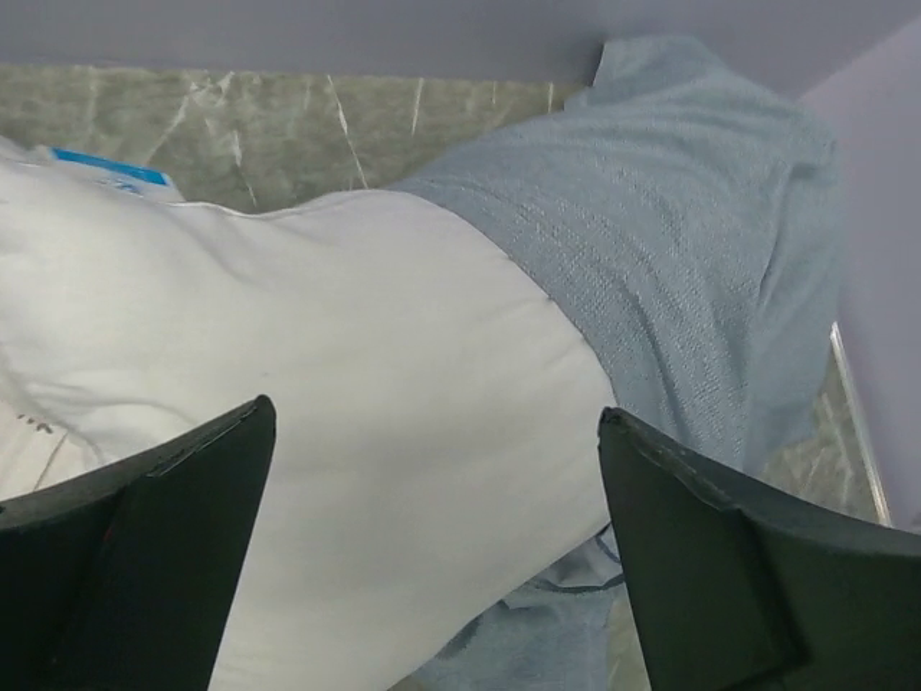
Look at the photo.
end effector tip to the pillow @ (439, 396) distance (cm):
11
